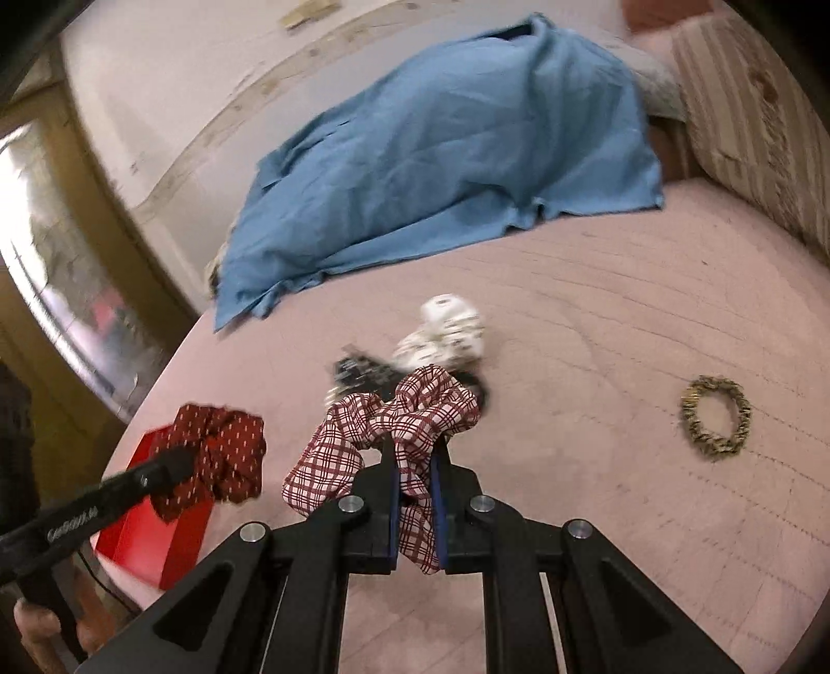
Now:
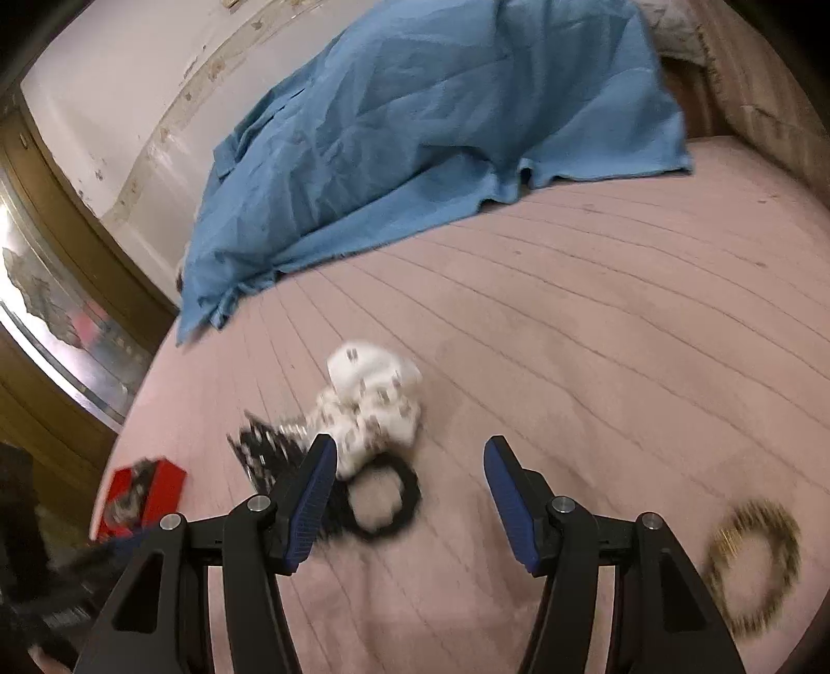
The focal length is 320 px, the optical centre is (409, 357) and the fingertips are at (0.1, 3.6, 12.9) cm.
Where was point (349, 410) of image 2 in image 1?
[434, 340]
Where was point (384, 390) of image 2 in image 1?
[466, 324]
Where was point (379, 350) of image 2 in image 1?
[459, 302]
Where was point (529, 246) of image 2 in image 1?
[543, 256]
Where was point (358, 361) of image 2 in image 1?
[445, 305]
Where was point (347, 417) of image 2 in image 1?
[433, 344]
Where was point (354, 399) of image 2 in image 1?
[438, 333]
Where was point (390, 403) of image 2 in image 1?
[470, 332]
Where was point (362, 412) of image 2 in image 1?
[448, 338]
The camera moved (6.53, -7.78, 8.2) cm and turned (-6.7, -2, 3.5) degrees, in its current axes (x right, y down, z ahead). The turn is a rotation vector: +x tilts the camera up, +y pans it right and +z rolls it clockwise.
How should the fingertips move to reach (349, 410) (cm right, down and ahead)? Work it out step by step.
In image 1: (434, 340)
Lens distortion: small
Without the rotation = (434, 340) rotated by (6.7, 2, -3.5) degrees = (443, 300)
Parallax in y = 300 - 410 = -110 px
Pixels from centre = 300 - 357 = -57 px
Depth = (focal length · move down - pixels from centre · move ahead) / parallax = (320 · (-7.78) - (-57) · 8.2) / (-110) = (-2489.6 - (-467.4)) / (-110) = -2022.2 / (-110) = 18.4 cm
Right of the camera = (x - centre x) · depth / focal length = (349 - 409) · 18.4 / 320 = -3.5 cm
Down from the camera = (y - centre y) · depth / focal length = (410 - 357) · 18.4 / 320 = 3.0 cm
Offset = (right, down, depth) - fingertips = (-3.5, 3.0, 18.4) - (0.1, 3.6, 12.9) = (-3.6, -0.6, 5.5) cm
Would the fingertips close on that exact spot? no
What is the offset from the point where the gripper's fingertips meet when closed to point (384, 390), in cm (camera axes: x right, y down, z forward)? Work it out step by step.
In image 1: (466, 324)
Lens distortion: small
Without the rotation = (466, 324) rotated by (6.7, 2, -3.5) degrees = (476, 281)
Parallax in y = 281 - 390 = -109 px
Pixels from centre = 281 - 357 = -76 px
Depth = (focal length · move down - pixels from centre · move ahead) / parallax = (320 · (-7.78) - (-76) · 8.2) / (-109) = (-2489.6 - (-623.2)) / (-109) = -1866.4 / (-109) = 17.1 cm
Right of the camera = (x - centre x) · depth / focal length = (384 - 409) · 17.1 / 320 = -1.3 cm
Down from the camera = (y - centre y) · depth / focal length = (390 - 357) · 17.1 / 320 = 1.8 cm
Offset = (right, down, depth) - fingertips = (-1.3, 1.8, 17.1) - (0.1, 3.6, 12.9) = (-1.4, -1.8, 4.2) cm
Would the fingertips close on that exact spot? no
